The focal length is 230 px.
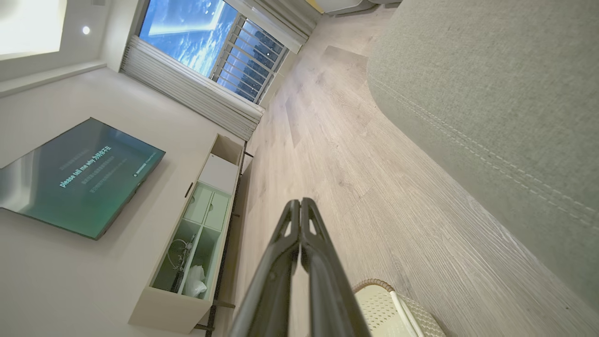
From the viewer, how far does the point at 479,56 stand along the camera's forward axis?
0.216 metres

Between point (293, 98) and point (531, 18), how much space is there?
2386 mm

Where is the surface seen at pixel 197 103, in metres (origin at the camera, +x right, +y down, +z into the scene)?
(-1.527, -0.991, 3.494)

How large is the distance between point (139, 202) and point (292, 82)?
2.030 m

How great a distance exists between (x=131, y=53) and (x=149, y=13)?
608 mm

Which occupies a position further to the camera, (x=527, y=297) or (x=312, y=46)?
(x=312, y=46)

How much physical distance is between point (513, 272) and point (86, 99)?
3.442 metres

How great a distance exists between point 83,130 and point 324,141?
6.796 feet

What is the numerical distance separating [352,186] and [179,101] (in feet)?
11.259

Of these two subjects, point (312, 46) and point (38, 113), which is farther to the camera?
point (312, 46)

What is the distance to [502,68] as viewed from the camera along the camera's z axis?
0.640 feet

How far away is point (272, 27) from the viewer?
10.477 ft

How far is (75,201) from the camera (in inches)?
56.71

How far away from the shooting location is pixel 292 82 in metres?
2.819

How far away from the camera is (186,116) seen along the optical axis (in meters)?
3.295

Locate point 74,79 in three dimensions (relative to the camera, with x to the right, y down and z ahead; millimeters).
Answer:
(-2569, -1025, 2563)

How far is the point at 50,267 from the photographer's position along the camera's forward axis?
120.7cm

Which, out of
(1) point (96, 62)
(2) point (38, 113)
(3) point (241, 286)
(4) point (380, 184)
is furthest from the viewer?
(1) point (96, 62)

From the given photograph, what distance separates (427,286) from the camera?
499mm

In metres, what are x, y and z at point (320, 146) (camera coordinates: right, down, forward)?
(0.121, -0.127, 1.307)

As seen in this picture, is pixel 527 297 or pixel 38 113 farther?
pixel 38 113

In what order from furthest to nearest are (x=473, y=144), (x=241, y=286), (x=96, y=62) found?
(x=96, y=62) > (x=241, y=286) > (x=473, y=144)

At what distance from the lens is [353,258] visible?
0.728m
